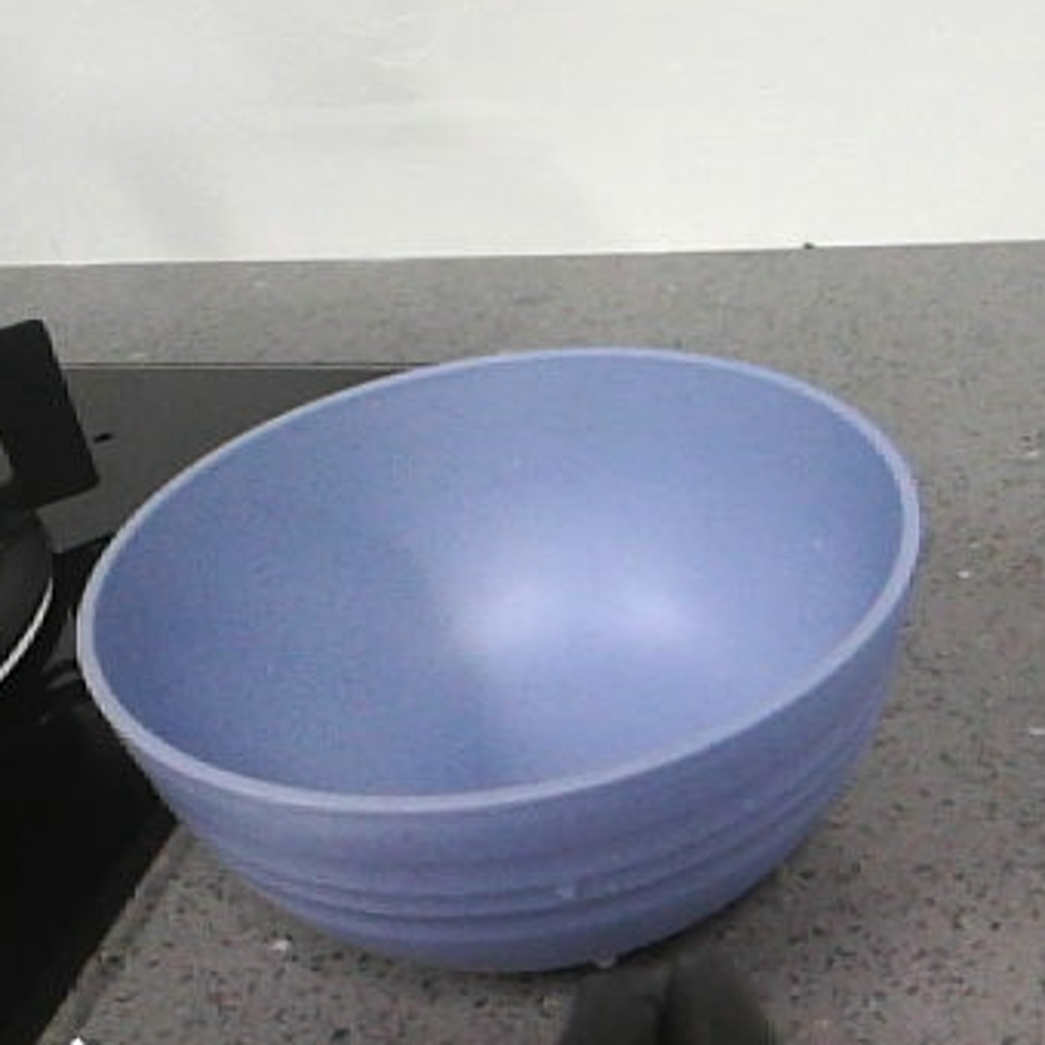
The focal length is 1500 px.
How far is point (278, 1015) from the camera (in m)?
0.28
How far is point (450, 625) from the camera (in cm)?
33.6
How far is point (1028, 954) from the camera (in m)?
0.28
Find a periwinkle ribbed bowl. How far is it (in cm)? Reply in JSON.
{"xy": [499, 653], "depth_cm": 33.8}
